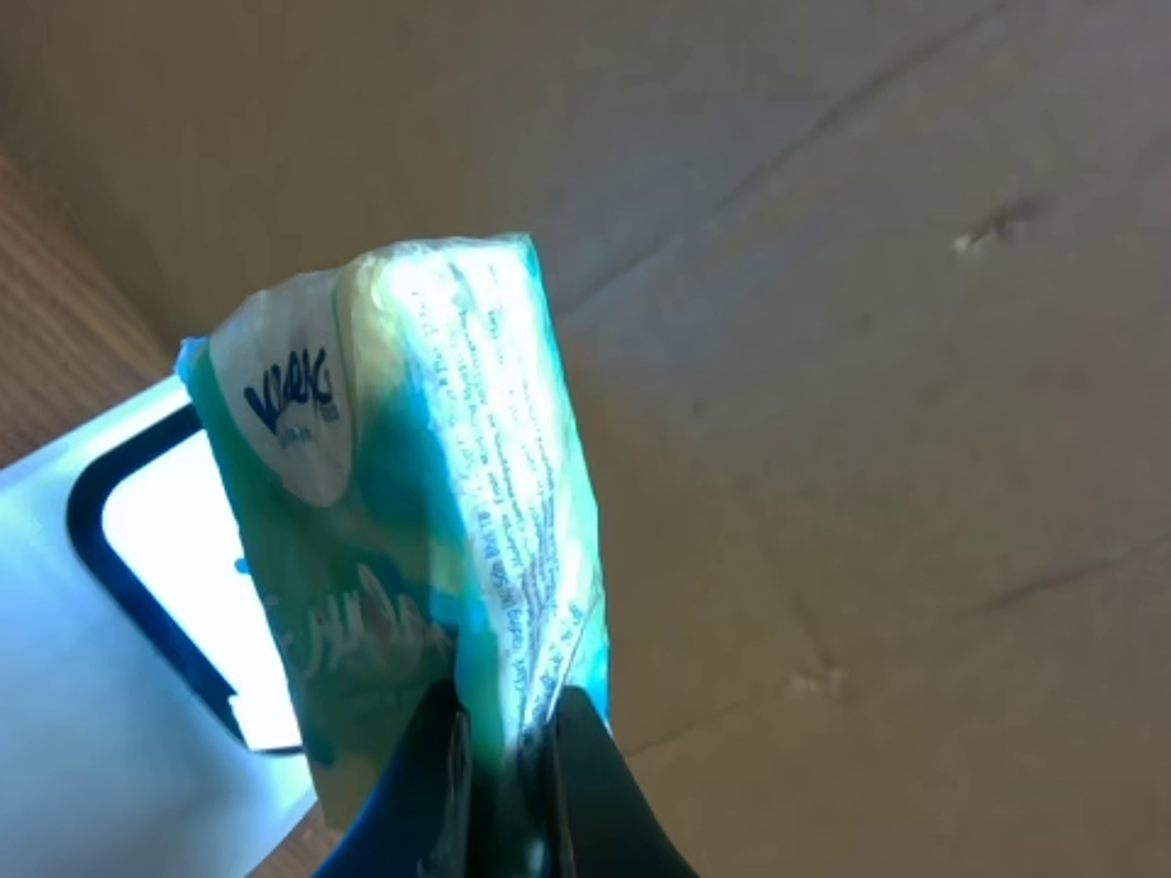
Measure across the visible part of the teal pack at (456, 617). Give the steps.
Real size: about 5.8 cm
Edge pixels: (343, 270), (522, 819)
Apparent size = sqrt((522 - 343)^2 + (819 - 270)^2) = 577 px
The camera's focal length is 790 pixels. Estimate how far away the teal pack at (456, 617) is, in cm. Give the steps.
Depth = focal length * real size / apparent size = 790 * 5.8 / 577 = 7.9 cm
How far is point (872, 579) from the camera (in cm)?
24.3
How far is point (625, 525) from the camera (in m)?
0.262
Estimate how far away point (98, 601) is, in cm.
14.5
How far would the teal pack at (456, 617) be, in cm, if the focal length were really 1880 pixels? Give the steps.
Depth = focal length * real size / apparent size = 1880 * 5.8 / 577 = 18.9 cm
